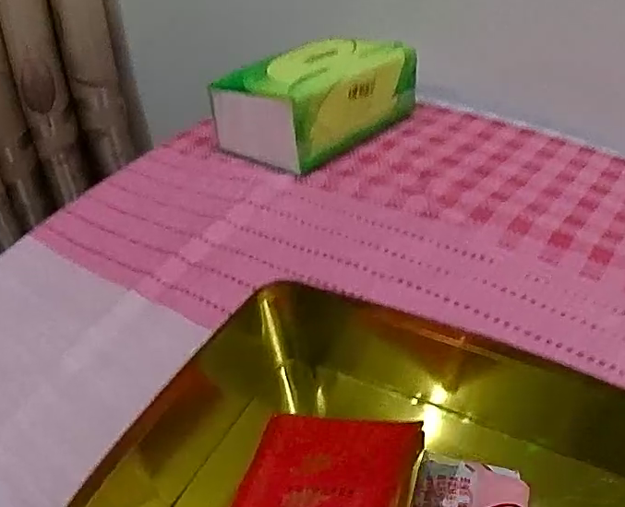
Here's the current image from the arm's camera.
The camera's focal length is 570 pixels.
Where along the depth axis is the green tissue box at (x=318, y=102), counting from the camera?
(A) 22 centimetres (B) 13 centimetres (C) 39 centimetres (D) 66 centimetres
C
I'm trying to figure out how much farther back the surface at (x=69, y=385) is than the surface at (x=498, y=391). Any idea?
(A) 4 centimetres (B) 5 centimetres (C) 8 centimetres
C
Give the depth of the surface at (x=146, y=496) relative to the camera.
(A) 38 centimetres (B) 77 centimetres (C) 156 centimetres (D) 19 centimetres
D
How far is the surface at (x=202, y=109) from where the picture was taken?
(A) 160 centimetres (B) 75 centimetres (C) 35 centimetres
B
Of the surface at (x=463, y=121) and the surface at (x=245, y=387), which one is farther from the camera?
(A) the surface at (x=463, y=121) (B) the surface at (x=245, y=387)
A
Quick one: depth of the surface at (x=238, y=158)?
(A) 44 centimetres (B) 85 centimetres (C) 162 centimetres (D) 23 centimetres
A
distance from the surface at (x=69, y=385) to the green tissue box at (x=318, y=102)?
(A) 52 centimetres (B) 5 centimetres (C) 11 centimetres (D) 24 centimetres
D
